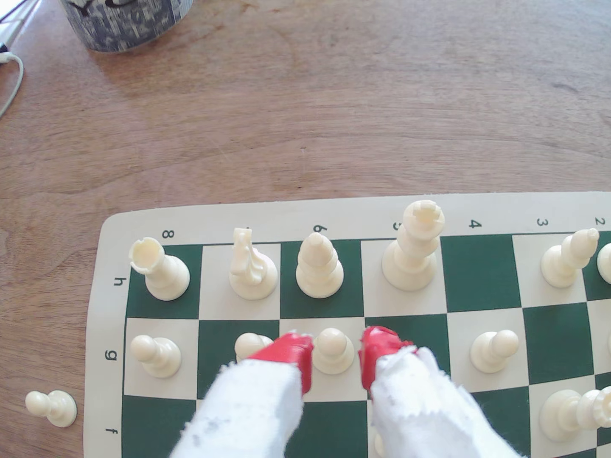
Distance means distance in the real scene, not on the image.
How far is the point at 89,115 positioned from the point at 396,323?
8.61 inches

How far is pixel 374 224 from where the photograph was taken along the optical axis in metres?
0.248

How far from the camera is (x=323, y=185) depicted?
0.260 metres

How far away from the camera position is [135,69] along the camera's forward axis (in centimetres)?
30.6

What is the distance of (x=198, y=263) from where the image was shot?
245 millimetres

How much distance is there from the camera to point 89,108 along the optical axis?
0.296 metres

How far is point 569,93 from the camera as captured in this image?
0.910 ft

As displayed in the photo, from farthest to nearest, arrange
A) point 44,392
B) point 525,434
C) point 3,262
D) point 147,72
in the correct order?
point 147,72 → point 3,262 → point 44,392 → point 525,434

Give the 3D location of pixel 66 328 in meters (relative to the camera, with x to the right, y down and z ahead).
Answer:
(-0.121, 0.050, 0.236)

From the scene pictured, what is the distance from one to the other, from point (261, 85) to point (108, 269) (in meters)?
0.133

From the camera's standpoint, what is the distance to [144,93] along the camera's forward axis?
0.296 m

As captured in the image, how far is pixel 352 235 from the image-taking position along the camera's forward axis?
0.246 m

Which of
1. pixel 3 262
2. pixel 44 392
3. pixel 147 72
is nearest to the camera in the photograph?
pixel 44 392

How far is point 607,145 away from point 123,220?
10.96 inches

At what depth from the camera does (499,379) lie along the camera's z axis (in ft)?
0.695

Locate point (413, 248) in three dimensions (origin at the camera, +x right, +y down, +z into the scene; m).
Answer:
(0.042, 0.008, 0.203)

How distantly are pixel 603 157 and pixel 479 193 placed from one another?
89mm

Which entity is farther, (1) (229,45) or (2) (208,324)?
(1) (229,45)

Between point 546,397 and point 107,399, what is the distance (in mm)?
205

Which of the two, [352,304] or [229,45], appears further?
[229,45]

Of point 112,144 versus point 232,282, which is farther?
point 112,144

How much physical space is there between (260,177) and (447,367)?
0.428 feet

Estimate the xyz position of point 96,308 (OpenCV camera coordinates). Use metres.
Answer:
(-0.103, 0.039, 0.238)
